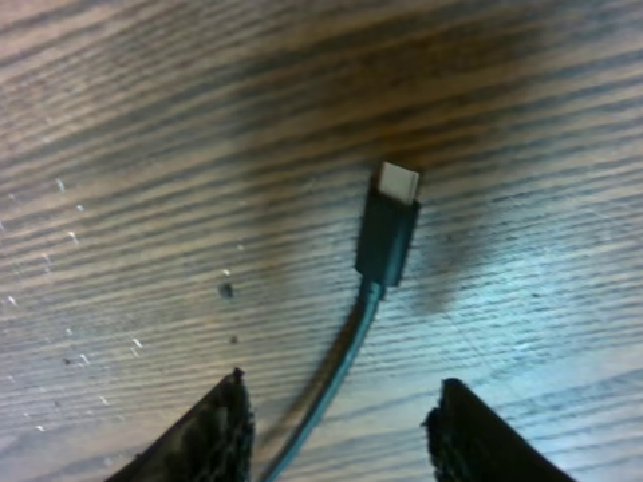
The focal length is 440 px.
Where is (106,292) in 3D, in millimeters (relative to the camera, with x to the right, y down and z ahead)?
(-61, 15, 127)

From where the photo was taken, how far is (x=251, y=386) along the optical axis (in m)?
0.135

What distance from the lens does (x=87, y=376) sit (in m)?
0.147

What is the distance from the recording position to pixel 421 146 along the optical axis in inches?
3.58

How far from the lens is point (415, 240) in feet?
0.333

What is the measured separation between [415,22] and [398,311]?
0.222 feet

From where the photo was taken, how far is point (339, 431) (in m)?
0.139

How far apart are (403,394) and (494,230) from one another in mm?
58

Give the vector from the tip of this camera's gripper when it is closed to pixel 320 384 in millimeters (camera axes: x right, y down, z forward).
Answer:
(-6, 8, 35)

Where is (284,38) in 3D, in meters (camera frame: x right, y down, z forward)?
(-0.007, -0.040, 0.086)

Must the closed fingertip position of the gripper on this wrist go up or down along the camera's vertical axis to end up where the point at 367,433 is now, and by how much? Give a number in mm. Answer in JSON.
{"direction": "down", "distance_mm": 26}

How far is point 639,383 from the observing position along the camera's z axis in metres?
0.109

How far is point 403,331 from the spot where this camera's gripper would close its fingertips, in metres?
0.028

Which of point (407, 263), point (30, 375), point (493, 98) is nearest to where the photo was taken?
point (493, 98)

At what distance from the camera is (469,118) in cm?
8.6

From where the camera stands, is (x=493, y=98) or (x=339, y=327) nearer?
(x=493, y=98)

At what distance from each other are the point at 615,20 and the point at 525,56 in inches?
0.62

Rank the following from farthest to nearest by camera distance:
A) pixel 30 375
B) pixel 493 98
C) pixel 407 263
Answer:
pixel 30 375, pixel 407 263, pixel 493 98

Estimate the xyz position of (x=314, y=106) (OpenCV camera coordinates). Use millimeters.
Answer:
(-1, -28, 91)

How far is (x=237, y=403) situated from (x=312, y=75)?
6.6cm

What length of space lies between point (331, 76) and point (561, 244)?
6.3 centimetres

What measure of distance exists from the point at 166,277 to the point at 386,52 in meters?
0.081

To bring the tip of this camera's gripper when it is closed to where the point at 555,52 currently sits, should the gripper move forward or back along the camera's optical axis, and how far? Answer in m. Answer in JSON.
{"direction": "back", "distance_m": 0.017}

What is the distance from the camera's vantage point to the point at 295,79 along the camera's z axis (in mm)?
90

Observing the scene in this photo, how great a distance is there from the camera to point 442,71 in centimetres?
8.3

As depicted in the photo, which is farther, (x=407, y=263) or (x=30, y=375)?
(x=30, y=375)
